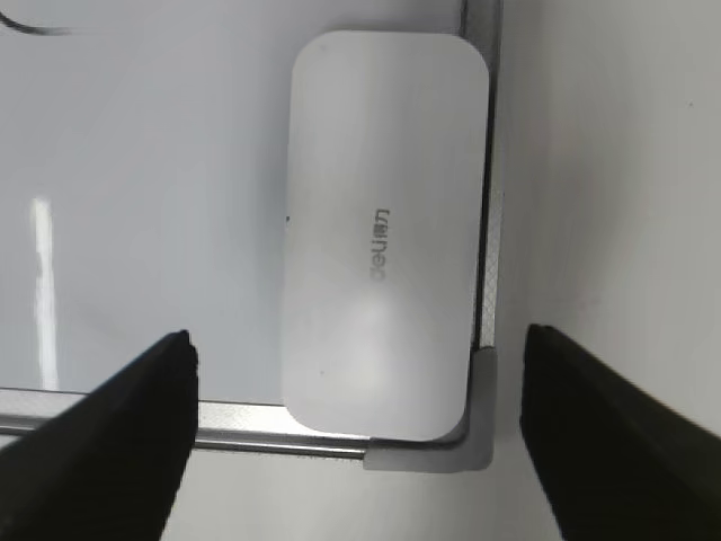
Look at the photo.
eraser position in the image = column 383, row 225
